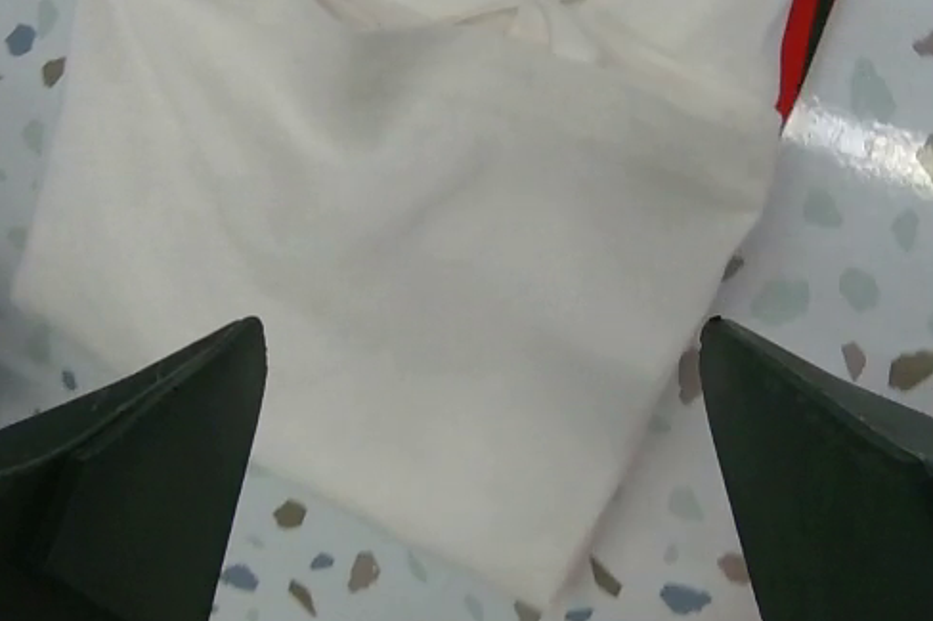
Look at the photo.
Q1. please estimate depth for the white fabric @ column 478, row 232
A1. Measured from the camera, the white fabric @ column 478, row 232 is 28.3 cm away.

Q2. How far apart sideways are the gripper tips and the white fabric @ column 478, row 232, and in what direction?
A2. The sideways correction needed to align the end effector with the white fabric @ column 478, row 232 is 0.2 cm to the left.

